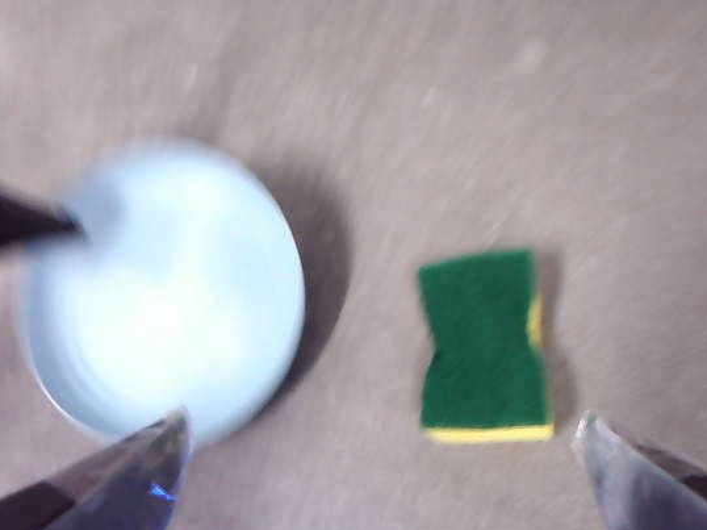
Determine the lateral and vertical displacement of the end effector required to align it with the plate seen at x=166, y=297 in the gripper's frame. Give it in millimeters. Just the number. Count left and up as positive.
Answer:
161, -73
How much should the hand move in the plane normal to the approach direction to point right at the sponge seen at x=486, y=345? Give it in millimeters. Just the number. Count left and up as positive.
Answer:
-53, -57
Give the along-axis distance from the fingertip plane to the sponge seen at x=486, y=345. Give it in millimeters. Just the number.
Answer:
172
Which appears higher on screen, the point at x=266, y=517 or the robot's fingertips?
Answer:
the robot's fingertips
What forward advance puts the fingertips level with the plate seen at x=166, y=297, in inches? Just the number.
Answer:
11.5
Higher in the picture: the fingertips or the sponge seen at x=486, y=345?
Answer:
the sponge seen at x=486, y=345
